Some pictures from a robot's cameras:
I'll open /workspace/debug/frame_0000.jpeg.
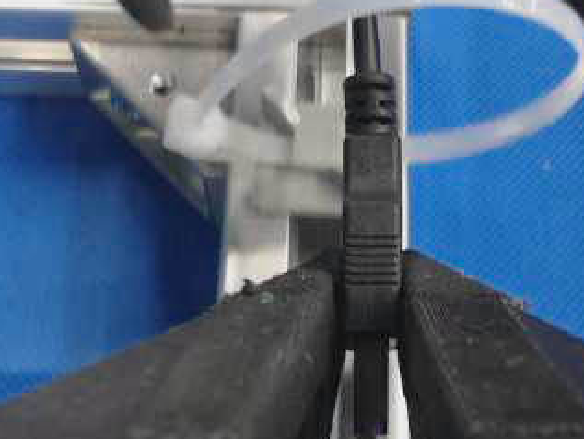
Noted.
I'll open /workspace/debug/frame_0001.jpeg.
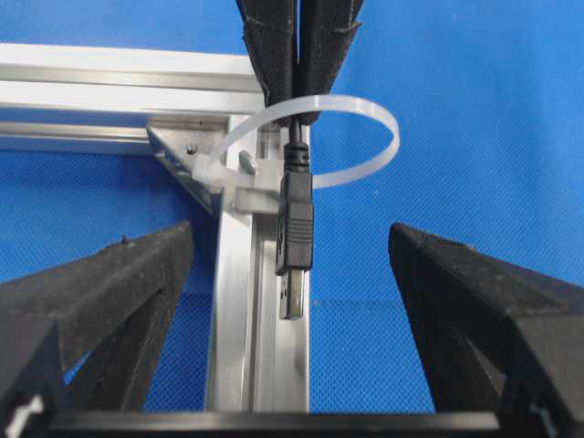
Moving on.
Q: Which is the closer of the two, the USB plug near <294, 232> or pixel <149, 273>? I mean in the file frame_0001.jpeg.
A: Pixel <149, 273>.
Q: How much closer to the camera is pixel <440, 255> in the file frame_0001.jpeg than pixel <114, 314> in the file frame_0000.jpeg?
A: 3.5 inches.
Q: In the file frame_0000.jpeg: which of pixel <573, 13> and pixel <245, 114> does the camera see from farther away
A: Pixel <245, 114>.
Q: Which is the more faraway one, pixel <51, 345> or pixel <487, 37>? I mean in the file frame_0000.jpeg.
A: Pixel <487, 37>.
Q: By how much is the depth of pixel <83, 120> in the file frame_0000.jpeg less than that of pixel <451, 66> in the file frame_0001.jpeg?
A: 1.4 inches.
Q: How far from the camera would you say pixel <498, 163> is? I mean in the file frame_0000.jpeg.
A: 8.7 inches.
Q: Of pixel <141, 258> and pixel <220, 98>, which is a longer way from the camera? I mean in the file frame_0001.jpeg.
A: Pixel <220, 98>.
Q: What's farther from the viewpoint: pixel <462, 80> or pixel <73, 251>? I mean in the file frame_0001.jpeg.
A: Pixel <462, 80>.
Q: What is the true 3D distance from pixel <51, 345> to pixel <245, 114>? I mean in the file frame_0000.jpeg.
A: 2.1 inches.
